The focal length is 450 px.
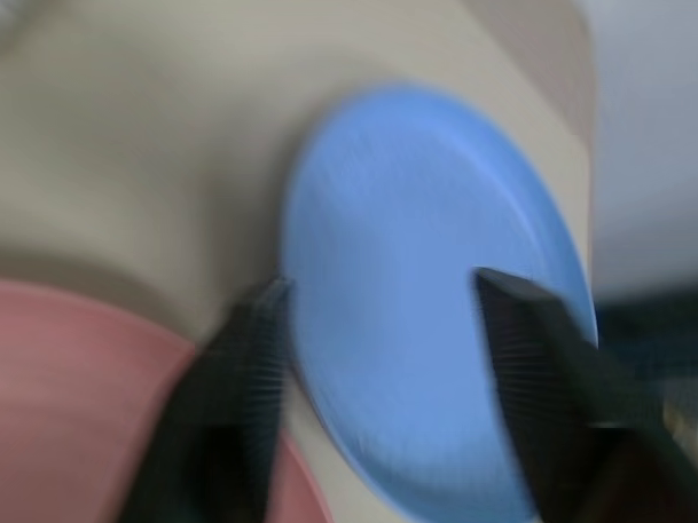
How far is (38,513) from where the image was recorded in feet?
0.363

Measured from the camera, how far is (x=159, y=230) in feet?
0.515

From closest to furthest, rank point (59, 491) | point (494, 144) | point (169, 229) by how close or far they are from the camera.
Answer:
point (59, 491), point (169, 229), point (494, 144)

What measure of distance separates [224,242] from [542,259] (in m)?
0.207

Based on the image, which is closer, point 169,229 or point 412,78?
point 169,229

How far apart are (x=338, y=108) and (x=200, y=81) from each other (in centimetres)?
7.4

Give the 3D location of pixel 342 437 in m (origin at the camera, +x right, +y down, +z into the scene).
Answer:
(-0.003, 0.064, 0.163)

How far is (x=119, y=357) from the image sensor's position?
4.99 inches

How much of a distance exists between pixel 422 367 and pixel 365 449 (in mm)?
50

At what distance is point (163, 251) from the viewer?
0.156 metres

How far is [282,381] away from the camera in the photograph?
0.289ft

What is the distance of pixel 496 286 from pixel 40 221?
0.437 ft

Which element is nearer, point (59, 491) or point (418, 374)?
point (59, 491)

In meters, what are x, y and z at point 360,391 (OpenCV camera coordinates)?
(0.004, 0.052, 0.181)

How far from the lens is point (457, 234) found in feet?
0.813

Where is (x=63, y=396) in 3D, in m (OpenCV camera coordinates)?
(-0.077, 0.037, 0.119)

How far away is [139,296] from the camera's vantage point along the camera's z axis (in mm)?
147

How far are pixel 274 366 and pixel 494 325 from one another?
44 millimetres

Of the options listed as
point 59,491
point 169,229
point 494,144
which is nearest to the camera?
point 59,491

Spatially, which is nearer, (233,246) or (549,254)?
(233,246)

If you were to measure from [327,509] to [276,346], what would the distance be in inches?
3.60

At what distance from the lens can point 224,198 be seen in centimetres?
17.5

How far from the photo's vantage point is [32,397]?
11.4cm
